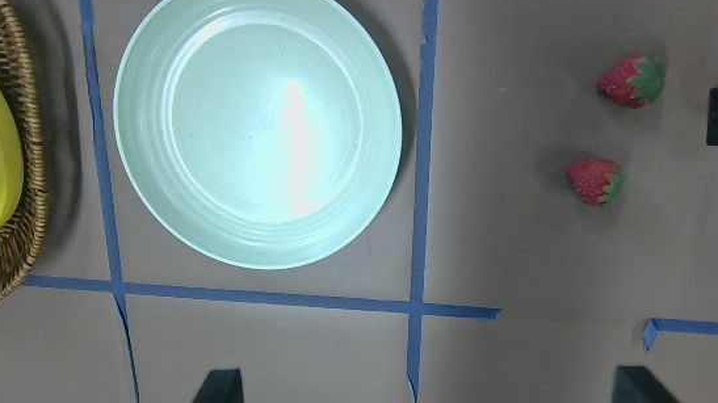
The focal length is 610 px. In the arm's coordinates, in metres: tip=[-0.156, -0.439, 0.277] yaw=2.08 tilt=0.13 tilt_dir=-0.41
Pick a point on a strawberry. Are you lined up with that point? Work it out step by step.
Strawberry: pixel (632, 83)
Going straight down, the gripper lands at: (447, 175)
Error right in the picture ~ 0.108 m
Error up in the picture ~ 0.062 m
Picture right, in the arm's axes = (cos(yaw), sin(yaw)) = (cos(2.08), sin(2.08)) = (-0.487, 0.873)
Picture up, in the arm's axes = (-sin(yaw), cos(yaw)) = (-0.873, -0.487)
Move = error right * picture right + error up * picture up = 0.108 * (-0.487, 0.873) + 0.062 * (-0.873, -0.487) = (-0.107, 0.064) m
Goal = tip + move = (-0.156, -0.439) + (-0.107, 0.064) = (-0.263, -0.375) m
Distance to move = sqrt((-0.107)**2 + 0.064**2) = 0.125 m
Lined up (within 0.02 m)? 0.125 >= 0.02, so no
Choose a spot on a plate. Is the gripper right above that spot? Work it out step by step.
Plate: pixel (259, 110)
Going straight down, the gripper lands at: (447, 175)
Error right in the picture ~ -0.129 m
Error up in the picture ~ 0.047 m
Picture right, in the arm's axes = (cos(yaw), sin(yaw)) = (cos(2.08), sin(2.08)) = (-0.487, 0.873)
Picture up, in the arm's axes = (-sin(yaw), cos(yaw)) = (-0.873, -0.487)
Move = error right * picture right + error up * picture up = -0.129 * (-0.487, 0.873) + 0.047 * (-0.873, -0.487) = (0.022, -0.136) m
Goal = tip + move = (-0.156, -0.439) + (0.022, -0.136) = (-0.134, -0.575) m
Distance to move = sqrt(0.022**2 + (-0.136)**2) = 0.138 m
Lined up (within 0.02 m)? 0.138 >= 0.02, so no
